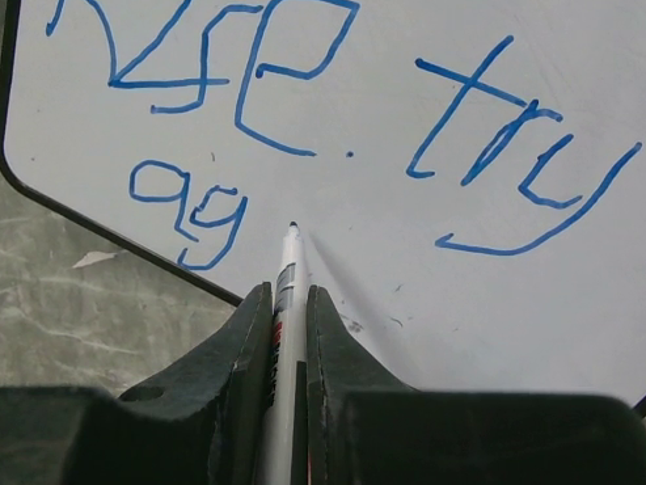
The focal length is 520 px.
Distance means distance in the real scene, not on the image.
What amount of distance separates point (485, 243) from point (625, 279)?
50mm

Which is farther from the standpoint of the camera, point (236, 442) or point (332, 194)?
point (332, 194)

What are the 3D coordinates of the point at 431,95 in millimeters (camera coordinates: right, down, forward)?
(37, -50, 176)

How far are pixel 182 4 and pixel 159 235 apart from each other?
0.315 ft

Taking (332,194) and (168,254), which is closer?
(332,194)

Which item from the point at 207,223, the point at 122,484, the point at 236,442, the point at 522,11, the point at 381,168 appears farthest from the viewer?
the point at 207,223

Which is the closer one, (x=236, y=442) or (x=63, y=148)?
(x=236, y=442)

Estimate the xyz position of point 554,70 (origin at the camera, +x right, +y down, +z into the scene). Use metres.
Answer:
(0.074, -0.055, 0.164)

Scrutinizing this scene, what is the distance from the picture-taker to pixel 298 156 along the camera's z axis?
0.196 m

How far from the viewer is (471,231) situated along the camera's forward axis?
0.192 meters

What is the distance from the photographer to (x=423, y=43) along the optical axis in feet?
0.559

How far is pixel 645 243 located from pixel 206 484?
0.174 meters

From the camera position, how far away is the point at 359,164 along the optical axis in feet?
0.631

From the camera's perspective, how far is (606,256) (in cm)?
18.4

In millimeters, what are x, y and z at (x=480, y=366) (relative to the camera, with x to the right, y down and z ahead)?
(64, 51, 213)

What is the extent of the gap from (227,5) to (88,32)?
0.060 m

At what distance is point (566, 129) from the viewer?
0.170 metres

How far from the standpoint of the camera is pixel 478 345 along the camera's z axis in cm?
21.0

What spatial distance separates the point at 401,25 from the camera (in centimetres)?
17.0

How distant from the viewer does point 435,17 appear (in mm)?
166

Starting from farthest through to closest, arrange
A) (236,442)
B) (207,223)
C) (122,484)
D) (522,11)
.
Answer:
(207,223), (522,11), (236,442), (122,484)

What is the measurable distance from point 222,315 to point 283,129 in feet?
0.375

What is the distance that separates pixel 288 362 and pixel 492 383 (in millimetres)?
130
